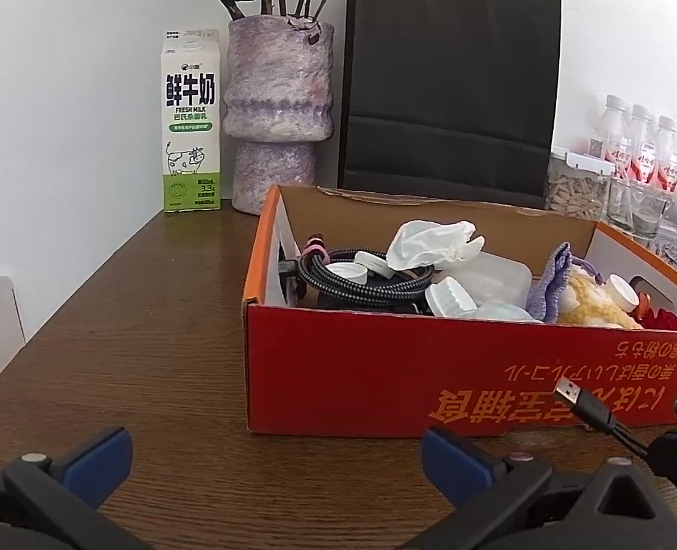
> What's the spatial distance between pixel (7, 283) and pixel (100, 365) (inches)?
roughly 25 inches
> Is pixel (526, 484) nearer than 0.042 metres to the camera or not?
No
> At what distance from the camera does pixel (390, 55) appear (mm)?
Close to 479 millimetres.
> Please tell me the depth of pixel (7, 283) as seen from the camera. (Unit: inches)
I'd say 27 inches.
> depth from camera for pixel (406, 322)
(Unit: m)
It's about 0.18 metres away.
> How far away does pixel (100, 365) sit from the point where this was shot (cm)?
24 centimetres or so.
